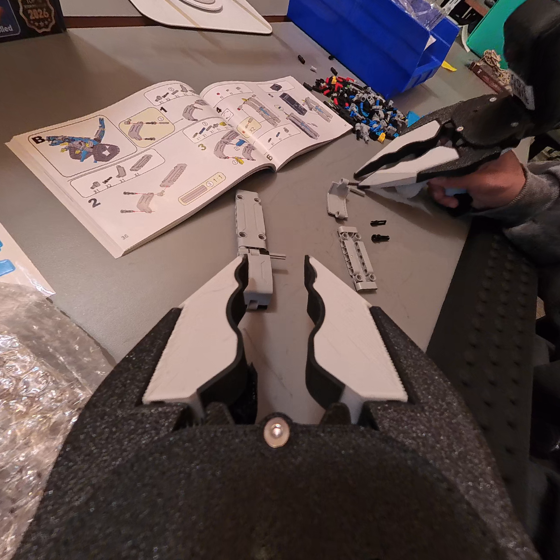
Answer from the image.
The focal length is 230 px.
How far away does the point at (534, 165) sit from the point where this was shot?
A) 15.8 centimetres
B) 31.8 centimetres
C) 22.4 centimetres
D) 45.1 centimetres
B
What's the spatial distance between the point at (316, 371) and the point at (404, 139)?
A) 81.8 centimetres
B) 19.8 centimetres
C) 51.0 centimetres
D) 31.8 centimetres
D
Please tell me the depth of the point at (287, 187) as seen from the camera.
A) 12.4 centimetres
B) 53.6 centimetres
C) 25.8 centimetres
C
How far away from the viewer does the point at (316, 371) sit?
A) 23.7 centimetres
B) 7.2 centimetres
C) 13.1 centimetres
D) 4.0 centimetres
B
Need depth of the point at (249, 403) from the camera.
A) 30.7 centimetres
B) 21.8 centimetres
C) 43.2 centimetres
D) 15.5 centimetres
D
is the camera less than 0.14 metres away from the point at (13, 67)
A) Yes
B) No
B
